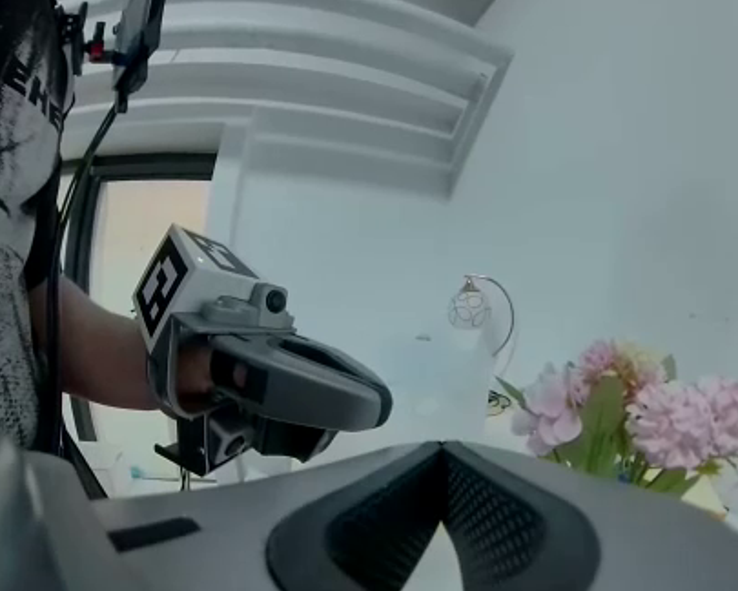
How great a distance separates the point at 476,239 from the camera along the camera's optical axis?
0.982m

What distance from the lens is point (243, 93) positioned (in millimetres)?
1112

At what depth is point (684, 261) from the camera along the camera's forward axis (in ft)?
0.878

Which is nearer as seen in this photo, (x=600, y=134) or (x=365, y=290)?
(x=600, y=134)

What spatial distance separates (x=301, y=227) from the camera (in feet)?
3.789

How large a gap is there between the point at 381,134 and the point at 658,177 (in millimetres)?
1155

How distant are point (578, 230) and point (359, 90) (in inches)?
44.40

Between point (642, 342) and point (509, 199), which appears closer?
point (642, 342)

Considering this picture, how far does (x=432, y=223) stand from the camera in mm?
1242

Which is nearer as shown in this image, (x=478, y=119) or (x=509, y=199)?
(x=509, y=199)

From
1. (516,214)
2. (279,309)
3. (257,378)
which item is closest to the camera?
(257,378)

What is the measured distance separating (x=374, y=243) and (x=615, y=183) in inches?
36.39

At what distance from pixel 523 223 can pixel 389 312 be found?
26.55 inches

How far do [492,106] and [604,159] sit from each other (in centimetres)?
62.6

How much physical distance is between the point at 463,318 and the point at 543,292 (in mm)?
231

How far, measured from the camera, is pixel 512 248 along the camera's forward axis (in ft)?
2.494

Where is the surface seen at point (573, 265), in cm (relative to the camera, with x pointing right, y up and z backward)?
(46.9, 7.8, -52.5)

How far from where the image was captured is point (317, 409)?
13.7cm

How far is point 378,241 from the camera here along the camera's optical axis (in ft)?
3.948

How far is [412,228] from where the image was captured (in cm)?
122.6

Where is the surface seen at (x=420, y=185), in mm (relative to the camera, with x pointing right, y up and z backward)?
(223, 522, -1240)

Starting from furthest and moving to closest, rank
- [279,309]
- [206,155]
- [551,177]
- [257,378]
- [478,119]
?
[206,155] > [478,119] > [551,177] > [279,309] > [257,378]

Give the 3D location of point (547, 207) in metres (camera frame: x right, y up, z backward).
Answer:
(0.460, 0.246, -0.612)
